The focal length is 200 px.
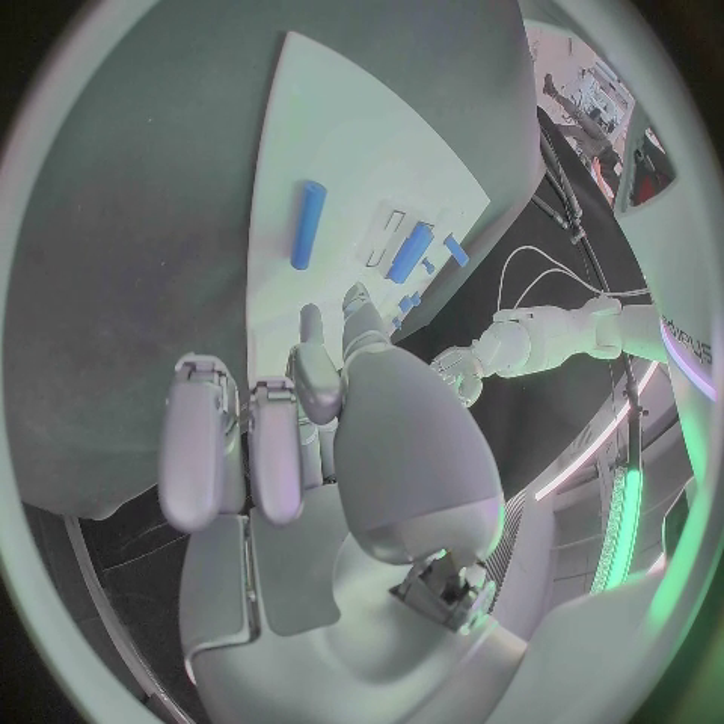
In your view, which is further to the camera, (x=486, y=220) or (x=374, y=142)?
(x=486, y=220)

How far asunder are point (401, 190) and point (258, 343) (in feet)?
0.585

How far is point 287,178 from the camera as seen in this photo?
9.4 cm

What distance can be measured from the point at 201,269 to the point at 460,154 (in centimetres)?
24.6

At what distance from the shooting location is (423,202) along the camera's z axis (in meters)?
0.182

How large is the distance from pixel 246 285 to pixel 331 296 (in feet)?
0.318

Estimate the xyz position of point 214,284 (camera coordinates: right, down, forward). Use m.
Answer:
(-0.095, -0.042, 0.116)

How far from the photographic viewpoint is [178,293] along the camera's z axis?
98mm

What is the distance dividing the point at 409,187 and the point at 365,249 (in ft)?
0.206

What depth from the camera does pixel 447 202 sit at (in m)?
0.206

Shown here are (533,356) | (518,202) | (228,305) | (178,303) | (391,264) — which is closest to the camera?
(178,303)

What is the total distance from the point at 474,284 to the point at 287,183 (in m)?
0.750

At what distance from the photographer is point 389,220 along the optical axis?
0.160 metres

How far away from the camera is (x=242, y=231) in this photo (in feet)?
0.340

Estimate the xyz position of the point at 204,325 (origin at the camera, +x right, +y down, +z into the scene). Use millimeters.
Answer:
(-116, -22, 131)

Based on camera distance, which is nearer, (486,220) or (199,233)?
(199,233)

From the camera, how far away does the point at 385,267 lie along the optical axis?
20.9cm

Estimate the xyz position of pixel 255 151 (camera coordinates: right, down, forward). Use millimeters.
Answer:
(-50, -84, 75)

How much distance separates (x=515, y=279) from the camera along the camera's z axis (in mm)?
559

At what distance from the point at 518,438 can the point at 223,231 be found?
1054 millimetres

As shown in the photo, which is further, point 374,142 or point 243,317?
point 243,317

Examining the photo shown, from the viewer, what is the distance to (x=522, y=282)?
545mm

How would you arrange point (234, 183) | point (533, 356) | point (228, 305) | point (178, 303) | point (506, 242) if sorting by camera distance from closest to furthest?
point (234, 183) < point (178, 303) < point (228, 305) < point (533, 356) < point (506, 242)
